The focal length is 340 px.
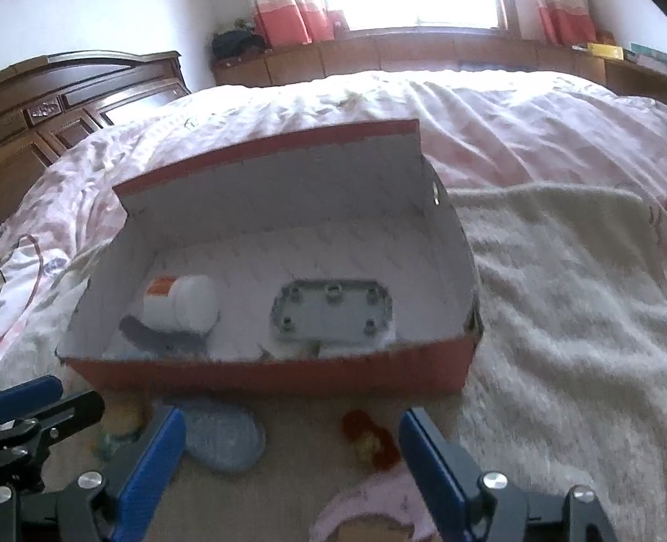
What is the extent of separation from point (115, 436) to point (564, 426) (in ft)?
0.912

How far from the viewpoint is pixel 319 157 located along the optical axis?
253 mm

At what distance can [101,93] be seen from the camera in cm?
109.5

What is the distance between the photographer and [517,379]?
0.169 meters

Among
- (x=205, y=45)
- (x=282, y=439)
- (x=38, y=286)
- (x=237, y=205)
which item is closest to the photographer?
(x=282, y=439)

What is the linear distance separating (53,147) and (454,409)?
4.248 ft

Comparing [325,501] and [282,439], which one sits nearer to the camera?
[325,501]

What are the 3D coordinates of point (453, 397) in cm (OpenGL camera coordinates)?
(6.9, -6.7, -17.0)

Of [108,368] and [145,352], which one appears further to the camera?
[145,352]

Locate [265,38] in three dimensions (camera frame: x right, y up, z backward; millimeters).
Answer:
(-419, 1740, -2033)

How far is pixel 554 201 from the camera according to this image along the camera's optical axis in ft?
0.862

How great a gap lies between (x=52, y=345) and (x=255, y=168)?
266mm

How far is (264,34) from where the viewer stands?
2.013 metres

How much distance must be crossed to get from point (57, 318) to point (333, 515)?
34.0 centimetres

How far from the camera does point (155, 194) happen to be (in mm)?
275

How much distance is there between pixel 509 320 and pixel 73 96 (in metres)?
1.570

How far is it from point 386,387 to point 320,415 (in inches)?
1.62

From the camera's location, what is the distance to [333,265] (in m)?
0.258

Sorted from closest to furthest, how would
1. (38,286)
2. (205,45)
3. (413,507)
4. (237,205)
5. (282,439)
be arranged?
1. (413,507)
2. (282,439)
3. (237,205)
4. (38,286)
5. (205,45)

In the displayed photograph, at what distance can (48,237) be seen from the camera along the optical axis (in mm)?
444

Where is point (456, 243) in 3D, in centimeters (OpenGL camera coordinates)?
(7.5, 1.9, -19.6)

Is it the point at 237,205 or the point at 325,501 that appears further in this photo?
the point at 237,205

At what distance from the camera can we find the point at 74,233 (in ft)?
1.611
